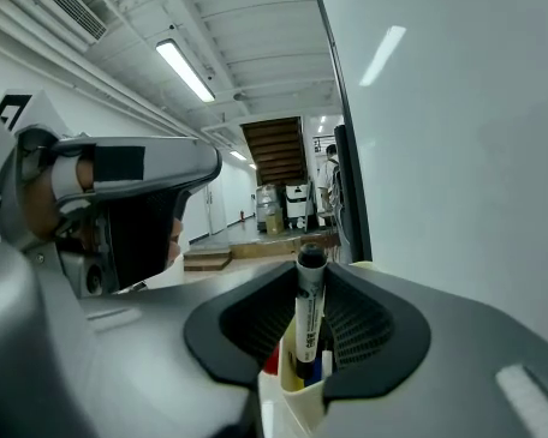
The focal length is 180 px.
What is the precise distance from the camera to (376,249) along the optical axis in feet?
0.559

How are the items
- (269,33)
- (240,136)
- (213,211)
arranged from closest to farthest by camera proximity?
(269,33), (240,136), (213,211)

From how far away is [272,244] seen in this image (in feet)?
10.406

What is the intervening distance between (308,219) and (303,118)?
1913 mm

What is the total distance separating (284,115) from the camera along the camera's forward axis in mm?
2911

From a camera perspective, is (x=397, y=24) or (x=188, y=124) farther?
(x=188, y=124)

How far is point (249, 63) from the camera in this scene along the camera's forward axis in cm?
177.3

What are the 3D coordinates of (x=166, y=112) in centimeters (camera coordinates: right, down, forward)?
(-165.7, -145.5, 227.5)

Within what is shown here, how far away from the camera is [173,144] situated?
0.342 ft

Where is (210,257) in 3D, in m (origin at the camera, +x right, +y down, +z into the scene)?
(-1.104, 0.682, 3.256)

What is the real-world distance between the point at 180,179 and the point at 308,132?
329.6 cm

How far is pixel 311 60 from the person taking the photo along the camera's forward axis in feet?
5.671

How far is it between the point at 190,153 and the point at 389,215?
6.17 inches

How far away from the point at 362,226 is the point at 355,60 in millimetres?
179

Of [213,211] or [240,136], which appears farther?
[213,211]

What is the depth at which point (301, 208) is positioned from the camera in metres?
3.633

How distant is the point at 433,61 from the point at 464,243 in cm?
9.1

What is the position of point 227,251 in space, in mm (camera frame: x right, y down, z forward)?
(-804, 568, 3254)

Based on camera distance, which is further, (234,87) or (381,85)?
(234,87)

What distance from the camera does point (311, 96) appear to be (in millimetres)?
2649

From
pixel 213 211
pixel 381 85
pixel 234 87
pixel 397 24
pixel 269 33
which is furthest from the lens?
pixel 213 211

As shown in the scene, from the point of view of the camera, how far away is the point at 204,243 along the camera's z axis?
367.1cm

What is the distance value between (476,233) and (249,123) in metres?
3.583
